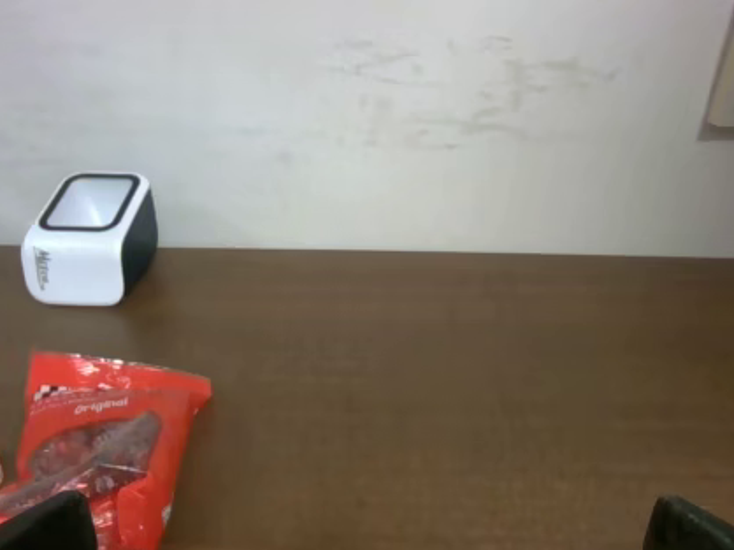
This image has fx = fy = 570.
1. What side-to-side motion aligns the claw with the red bag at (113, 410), in centimeters? Digits only. Use signs: + is right.
-14.9
2. How far must the jaws travel forward to reach the level of the red bag, in centimeters? Digits only.
20.4
